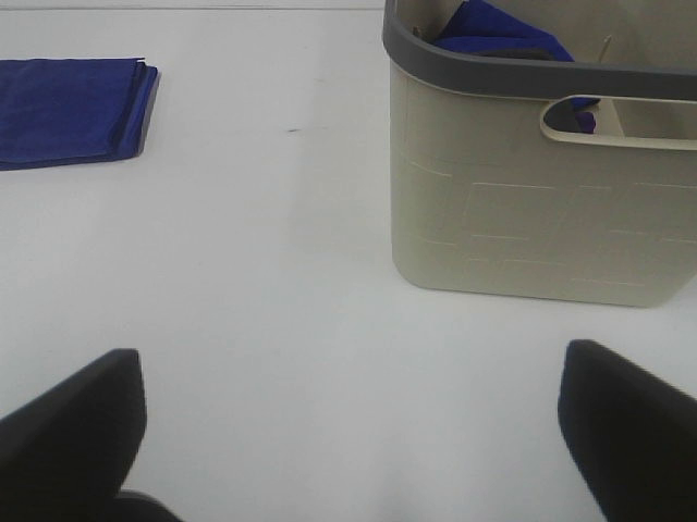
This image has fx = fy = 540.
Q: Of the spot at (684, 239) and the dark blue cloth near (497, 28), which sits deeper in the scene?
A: The dark blue cloth near (497, 28) is the more distant one.
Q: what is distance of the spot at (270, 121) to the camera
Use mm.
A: I'd say 559 mm.
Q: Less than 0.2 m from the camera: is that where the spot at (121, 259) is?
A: No
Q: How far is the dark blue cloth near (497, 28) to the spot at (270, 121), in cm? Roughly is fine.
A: 24 cm
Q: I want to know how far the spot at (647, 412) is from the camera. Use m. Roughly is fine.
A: 0.09 m.
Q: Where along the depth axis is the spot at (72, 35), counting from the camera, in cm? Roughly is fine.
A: That's 65 cm.
